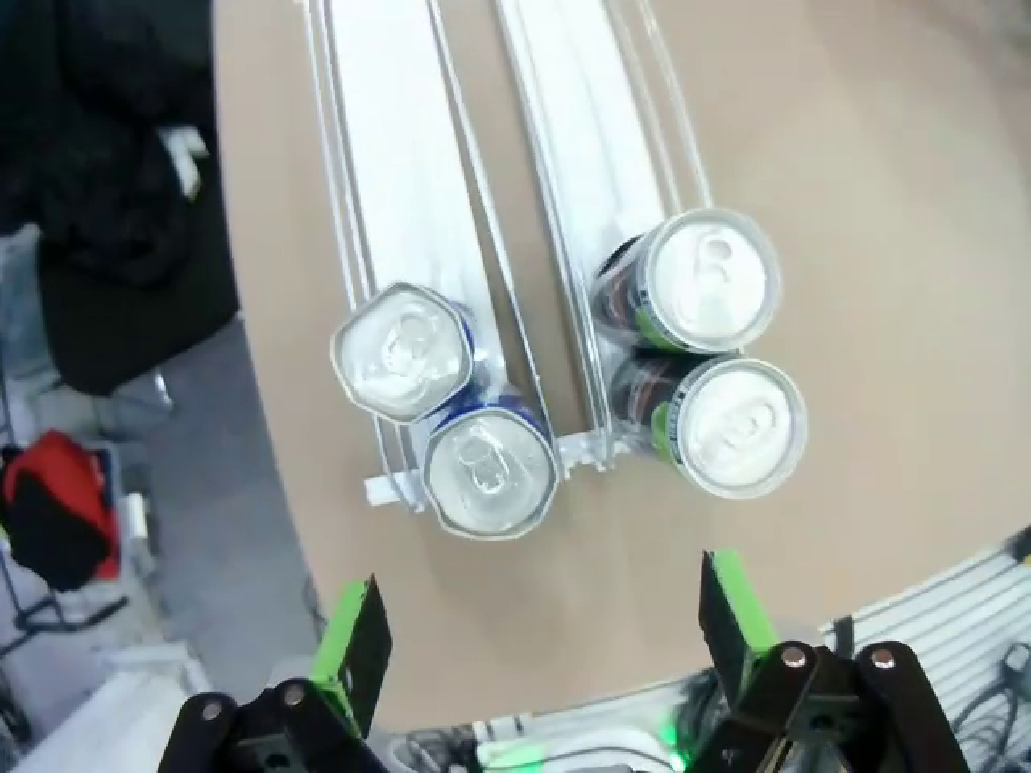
depth of the dark cans at <733, 422>: 21.2 cm.
depth of the blue can at <487, 467>: 21.3 cm.
the blue can at <487, 467> - width: 4.8 cm.
